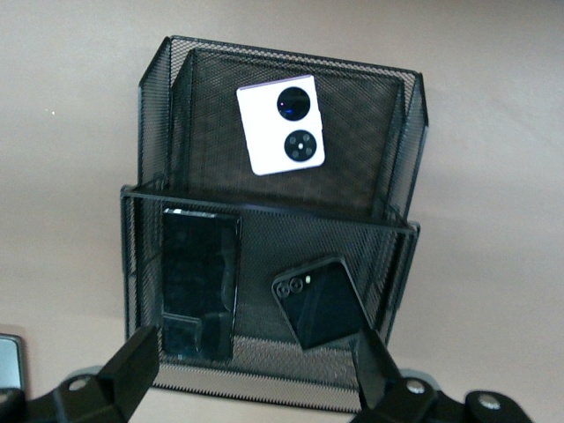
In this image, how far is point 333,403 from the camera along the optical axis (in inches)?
13.49

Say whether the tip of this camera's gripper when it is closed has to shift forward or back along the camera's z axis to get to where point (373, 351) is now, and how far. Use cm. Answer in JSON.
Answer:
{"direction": "back", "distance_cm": 3.8}

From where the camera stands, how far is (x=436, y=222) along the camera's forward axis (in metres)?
0.436

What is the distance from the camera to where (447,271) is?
454 mm

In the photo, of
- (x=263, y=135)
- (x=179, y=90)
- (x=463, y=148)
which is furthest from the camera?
(x=463, y=148)

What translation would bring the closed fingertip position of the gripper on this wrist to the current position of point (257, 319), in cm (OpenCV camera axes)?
(-2.5, 8.5, 29.8)

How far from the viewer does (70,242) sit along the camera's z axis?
46.2cm

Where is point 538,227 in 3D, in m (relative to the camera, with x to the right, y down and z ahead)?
(0.326, 0.019, 0.433)

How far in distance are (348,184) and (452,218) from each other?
0.142m

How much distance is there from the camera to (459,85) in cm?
38.9

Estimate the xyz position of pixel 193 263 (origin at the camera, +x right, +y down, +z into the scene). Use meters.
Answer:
(-0.097, 0.055, 0.366)

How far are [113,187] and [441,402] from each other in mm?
439

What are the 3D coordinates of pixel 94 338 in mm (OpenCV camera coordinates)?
(-283, 189, 506)

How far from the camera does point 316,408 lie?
1.102 ft

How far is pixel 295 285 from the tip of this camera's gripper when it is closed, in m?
0.152

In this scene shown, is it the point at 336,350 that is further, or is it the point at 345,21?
the point at 336,350

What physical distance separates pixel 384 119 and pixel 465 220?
16.9cm

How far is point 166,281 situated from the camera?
372mm

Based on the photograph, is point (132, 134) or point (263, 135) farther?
point (132, 134)

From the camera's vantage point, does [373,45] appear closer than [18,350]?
Yes

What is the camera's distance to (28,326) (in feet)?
1.651

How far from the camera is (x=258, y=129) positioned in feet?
1.079

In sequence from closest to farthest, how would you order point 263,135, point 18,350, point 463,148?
1. point 263,135
2. point 463,148
3. point 18,350

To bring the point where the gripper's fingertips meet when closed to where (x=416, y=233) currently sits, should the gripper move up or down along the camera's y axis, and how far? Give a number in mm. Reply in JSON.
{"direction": "up", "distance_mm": 43}

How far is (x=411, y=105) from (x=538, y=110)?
0.599 feet

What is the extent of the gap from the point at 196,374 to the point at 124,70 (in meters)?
0.352

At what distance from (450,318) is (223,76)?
0.438 m
